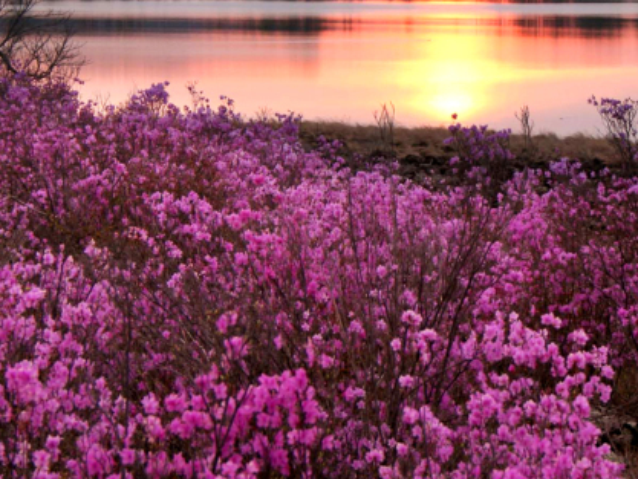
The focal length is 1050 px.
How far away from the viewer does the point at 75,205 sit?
941 centimetres

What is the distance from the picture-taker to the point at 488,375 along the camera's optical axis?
218 inches

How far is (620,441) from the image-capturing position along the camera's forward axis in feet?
20.8

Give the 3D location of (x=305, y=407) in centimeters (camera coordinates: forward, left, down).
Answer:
(391, 4, 61)

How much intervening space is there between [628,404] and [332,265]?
234cm

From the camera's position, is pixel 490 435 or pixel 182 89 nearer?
pixel 490 435

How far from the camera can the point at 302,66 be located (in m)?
39.6

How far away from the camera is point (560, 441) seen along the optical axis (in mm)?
3952

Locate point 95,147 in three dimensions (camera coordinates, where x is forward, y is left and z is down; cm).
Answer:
(1176, 240, -101)

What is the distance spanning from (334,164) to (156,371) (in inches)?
386

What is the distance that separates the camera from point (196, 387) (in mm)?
4660

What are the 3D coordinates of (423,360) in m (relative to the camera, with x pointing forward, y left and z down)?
(5.11, -0.51, 0.58)

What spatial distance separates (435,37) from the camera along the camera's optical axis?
177 feet

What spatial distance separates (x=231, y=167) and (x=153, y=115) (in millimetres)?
3578

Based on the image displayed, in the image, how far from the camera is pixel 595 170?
15.6 m

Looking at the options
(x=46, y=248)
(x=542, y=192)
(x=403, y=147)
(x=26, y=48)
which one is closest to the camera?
(x=46, y=248)

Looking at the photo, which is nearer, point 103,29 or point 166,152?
point 166,152

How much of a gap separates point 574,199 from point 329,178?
278cm

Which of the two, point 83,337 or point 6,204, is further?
point 6,204

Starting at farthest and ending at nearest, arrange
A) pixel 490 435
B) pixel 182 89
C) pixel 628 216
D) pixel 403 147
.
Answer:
1. pixel 182 89
2. pixel 403 147
3. pixel 628 216
4. pixel 490 435

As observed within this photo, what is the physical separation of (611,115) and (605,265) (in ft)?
16.9

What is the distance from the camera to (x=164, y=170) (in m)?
10.5

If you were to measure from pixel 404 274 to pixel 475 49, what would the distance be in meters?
41.6
